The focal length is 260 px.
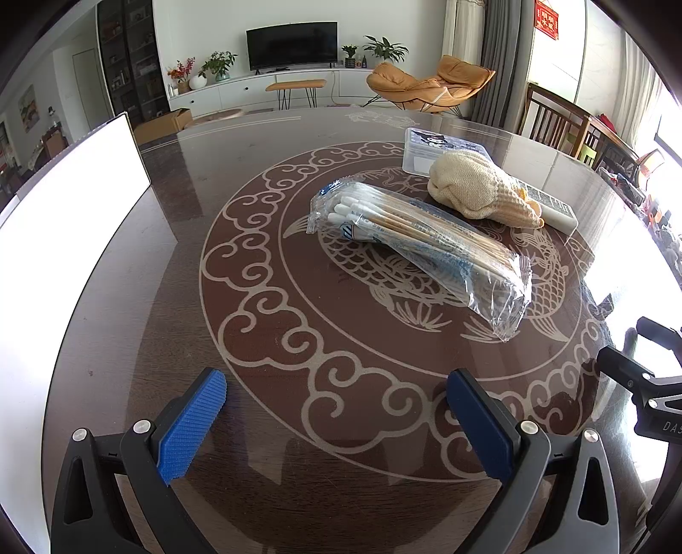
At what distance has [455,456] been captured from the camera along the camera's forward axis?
8.9 centimetres

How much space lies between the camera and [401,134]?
0.294m

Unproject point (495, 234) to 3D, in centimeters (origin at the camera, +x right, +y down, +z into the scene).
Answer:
(12.6, -4.7, 17.3)

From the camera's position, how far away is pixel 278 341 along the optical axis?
0.404 ft

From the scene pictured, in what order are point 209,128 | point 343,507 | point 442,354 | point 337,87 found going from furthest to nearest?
point 337,87 → point 209,128 → point 442,354 → point 343,507

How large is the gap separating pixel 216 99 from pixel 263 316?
286.5 centimetres

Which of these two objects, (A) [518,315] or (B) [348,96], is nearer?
(A) [518,315]

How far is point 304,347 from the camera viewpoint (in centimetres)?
12.2

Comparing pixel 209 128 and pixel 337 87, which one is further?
pixel 337 87

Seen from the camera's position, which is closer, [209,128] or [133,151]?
[133,151]

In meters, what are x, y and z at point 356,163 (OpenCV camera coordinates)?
(0.022, -0.127, 0.231)

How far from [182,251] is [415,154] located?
21.3cm

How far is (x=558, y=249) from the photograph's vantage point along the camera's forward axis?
16.9 cm

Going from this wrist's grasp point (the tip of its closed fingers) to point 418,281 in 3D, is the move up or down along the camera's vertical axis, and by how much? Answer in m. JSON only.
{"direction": "up", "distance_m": 0.042}

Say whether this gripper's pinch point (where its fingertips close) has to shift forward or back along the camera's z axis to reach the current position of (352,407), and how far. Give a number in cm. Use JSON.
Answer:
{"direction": "back", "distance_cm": 2.6}

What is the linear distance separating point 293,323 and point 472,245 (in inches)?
4.22

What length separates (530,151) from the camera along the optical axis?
1.118ft

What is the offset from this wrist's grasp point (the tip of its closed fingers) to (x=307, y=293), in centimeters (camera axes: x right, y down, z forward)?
(-1.5, -3.5, 0.9)

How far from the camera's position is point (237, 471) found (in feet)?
0.283

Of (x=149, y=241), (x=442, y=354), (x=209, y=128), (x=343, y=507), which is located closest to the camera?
(x=343, y=507)

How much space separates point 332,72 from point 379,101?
0.563 metres

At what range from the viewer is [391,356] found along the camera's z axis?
0.119m

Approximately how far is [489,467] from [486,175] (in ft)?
0.569

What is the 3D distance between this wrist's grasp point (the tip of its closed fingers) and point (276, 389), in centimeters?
3.4

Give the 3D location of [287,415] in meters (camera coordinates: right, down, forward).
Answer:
(-0.020, 0.051, 0.102)

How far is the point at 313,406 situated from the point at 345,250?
0.308ft

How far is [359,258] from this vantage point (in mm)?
155
